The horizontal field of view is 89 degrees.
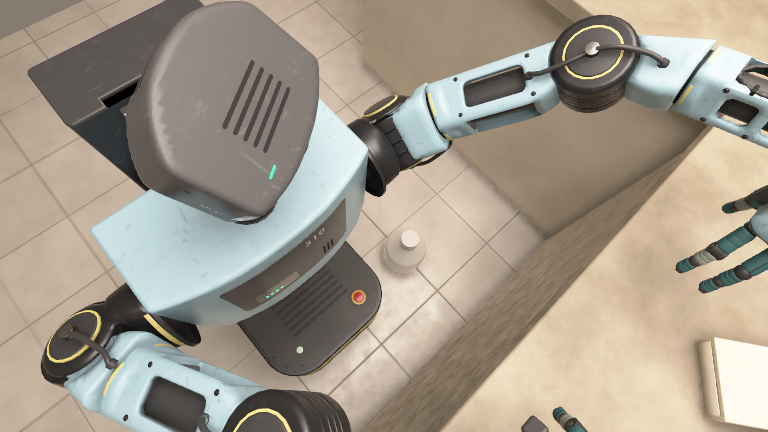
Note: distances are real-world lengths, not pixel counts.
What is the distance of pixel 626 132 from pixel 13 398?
2.12m

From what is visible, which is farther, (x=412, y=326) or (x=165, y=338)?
(x=412, y=326)

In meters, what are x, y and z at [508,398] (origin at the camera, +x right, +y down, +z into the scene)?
(0.189, 0.277, 0.593)

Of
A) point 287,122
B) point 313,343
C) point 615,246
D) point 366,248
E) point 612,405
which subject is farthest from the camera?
point 366,248

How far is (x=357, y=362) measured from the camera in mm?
1446

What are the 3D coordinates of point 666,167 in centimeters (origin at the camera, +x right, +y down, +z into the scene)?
(70.5, -12.1, 97.7)

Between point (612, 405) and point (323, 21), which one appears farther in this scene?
point (323, 21)

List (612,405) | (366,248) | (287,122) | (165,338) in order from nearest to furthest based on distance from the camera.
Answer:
(287,122)
(165,338)
(612,405)
(366,248)

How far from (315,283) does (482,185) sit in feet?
2.90

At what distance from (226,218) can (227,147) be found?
0.06 m

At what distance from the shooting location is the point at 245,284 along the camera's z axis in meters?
0.47

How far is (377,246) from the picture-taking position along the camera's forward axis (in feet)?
5.28

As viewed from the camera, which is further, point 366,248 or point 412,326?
point 366,248

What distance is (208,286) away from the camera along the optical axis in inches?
17.05

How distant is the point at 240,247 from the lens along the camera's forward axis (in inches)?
17.76

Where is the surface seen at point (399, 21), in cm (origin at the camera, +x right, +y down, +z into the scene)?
(6.0, -75.5, 151.9)

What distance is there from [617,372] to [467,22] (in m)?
1.09

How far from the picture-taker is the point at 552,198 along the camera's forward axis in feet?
4.90

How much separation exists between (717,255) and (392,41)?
1.44m

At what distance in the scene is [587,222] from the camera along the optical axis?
1.22 metres

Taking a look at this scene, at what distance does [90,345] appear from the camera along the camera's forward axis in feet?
1.32

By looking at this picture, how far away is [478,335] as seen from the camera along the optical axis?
1.09 m

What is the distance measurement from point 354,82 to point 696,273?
1.58 metres
